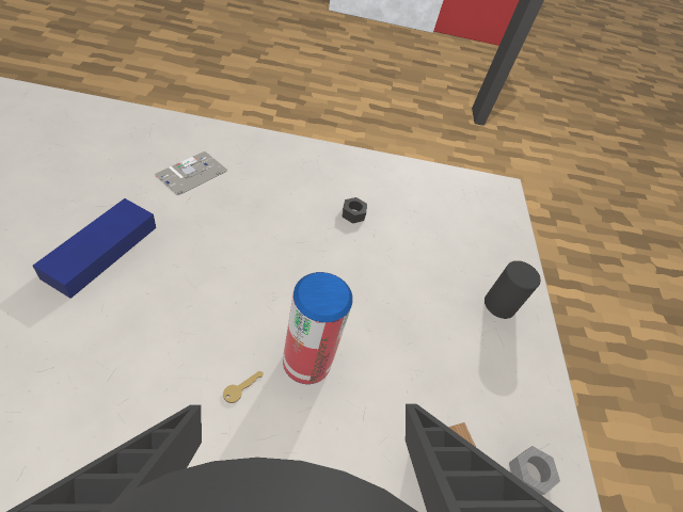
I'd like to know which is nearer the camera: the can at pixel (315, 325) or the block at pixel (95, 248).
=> the can
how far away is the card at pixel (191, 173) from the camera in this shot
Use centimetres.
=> 66.4 centimetres
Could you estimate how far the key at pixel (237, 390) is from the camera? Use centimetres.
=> 47.4 centimetres
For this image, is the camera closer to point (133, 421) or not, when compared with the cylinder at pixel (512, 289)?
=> yes
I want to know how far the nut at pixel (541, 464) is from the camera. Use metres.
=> 0.472 metres
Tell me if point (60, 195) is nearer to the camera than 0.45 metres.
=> no
